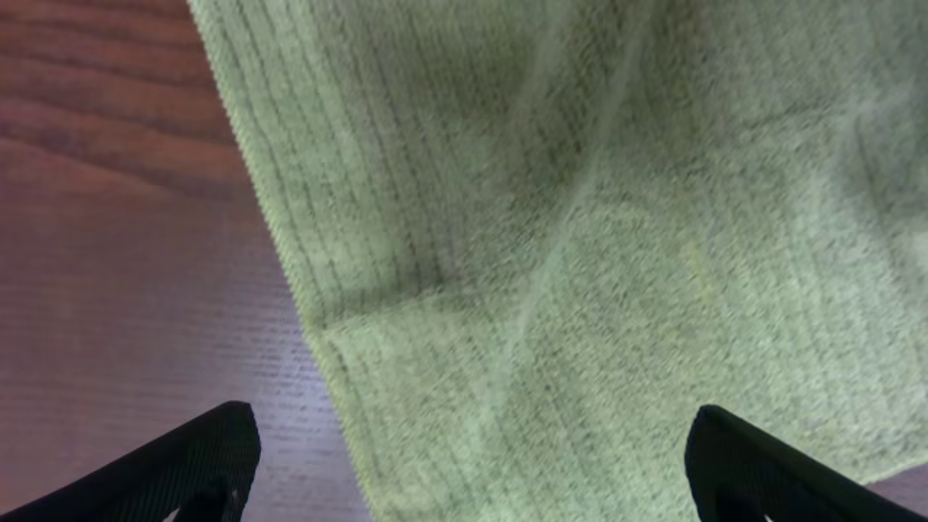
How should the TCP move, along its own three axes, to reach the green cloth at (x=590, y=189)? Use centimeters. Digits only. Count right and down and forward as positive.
(4.5, -2.1, 9.4)

